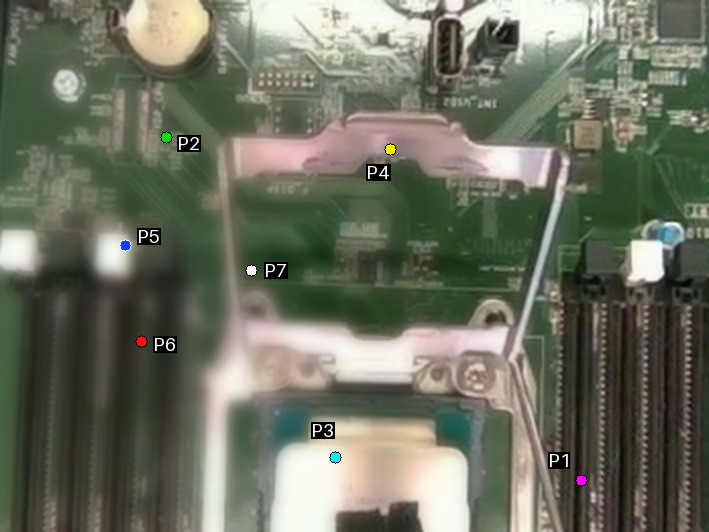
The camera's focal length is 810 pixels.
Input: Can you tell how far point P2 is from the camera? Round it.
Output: Approximately 0.19 m.
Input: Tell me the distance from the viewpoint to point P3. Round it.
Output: Approximately 0.18 m.
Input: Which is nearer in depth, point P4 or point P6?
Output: Point P4.
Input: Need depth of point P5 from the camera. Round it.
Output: Approximately 0.17 m.
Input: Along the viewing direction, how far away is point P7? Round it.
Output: Approximately 0.19 m.
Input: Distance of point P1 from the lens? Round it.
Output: Approximately 0.19 m.
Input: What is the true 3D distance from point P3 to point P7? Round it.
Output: Approximately 0.05 m.
